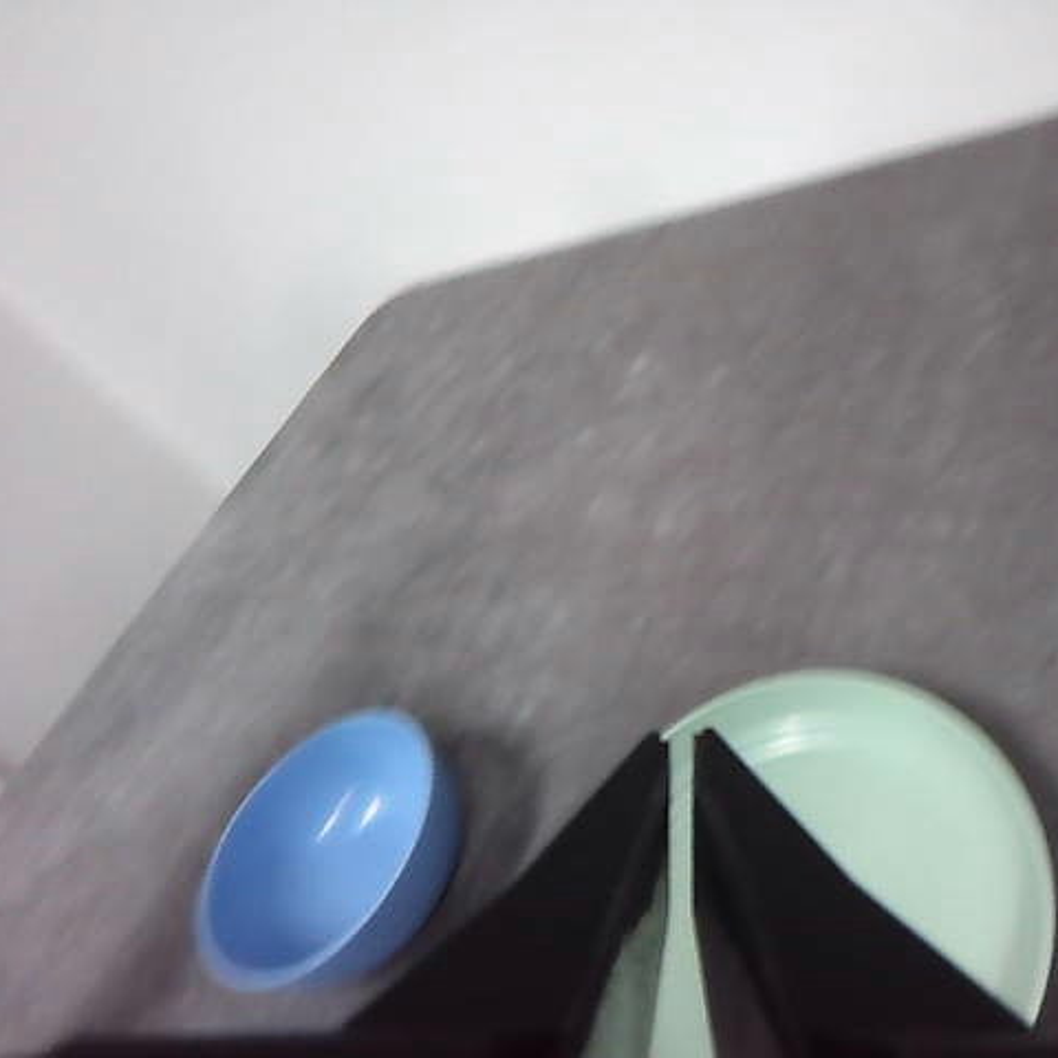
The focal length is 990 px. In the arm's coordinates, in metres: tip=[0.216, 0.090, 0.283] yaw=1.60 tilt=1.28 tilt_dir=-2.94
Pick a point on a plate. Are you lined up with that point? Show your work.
Plate: at (902, 825)
Spot straight below the gripper: below the image
Error right in the image ≈ -0.044 m
Error up in the image ≈ 0.144 m
Image right, in the arm's axes = (cos(yaw), sin(yaw)) = (cos(1.60), sin(1.60)) = (-0.029, 1.000)
Image up, in the arm's axes = (-sin(yaw), cos(yaw)) = (-1.000, -0.029)
Move = error right × image right + error up × image up = -0.044 × (-0.029, 1.000) + 0.144 × (-1.000, -0.029) = (-0.143, -0.048) m
Target = tip + move = (0.216, 0.090) + (-0.143, -0.048) = (0.073, 0.042) m
Length of the move = √((-0.143)² + (-0.048)²) = 0.151 m
Lined up (within 0.02 m)? 0.151 ≥ 0.02, so no
